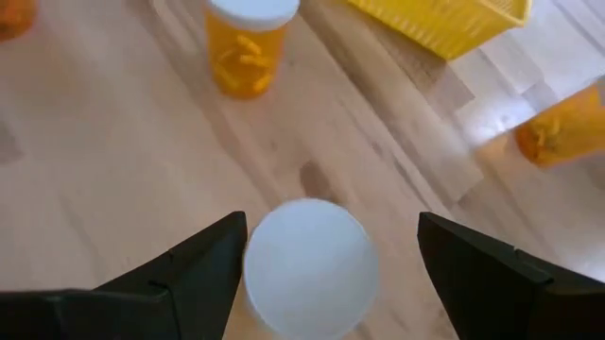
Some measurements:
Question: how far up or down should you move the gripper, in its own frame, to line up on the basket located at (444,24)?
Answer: 0.076 metres up

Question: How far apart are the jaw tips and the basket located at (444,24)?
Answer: About 0.174 metres

